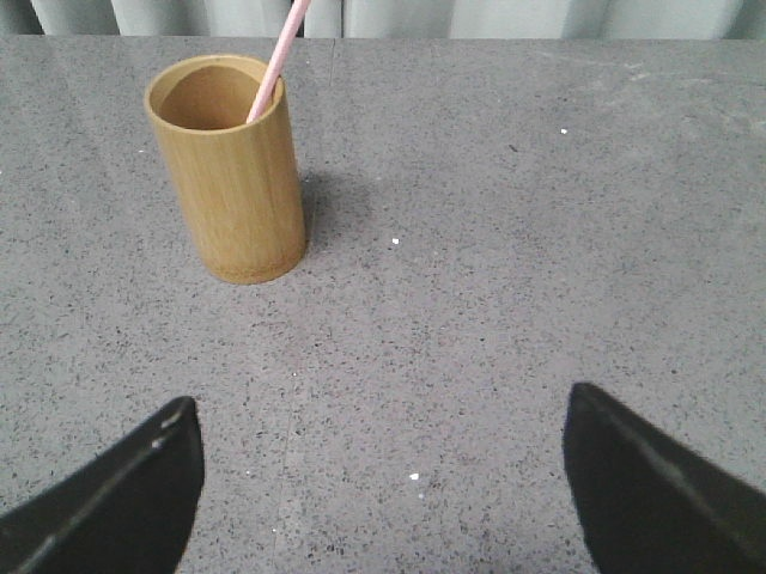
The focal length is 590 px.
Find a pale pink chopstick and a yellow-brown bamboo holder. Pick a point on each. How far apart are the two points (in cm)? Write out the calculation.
Pale pink chopstick: pixel (277, 61), depth ≈ 33.6 cm
Yellow-brown bamboo holder: pixel (230, 168), depth ≈ 32.6 cm
Gap across the image ≈ 6.6 cm
Depth gap = 33.6 - 32.6 = 1.0 cm
Straight-line distance = √(gap across the image² + depth gap²) = √(6.6² + 1.0²) = 6.7 cm
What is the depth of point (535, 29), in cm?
63.6
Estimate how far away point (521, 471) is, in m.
0.324
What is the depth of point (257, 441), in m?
0.333
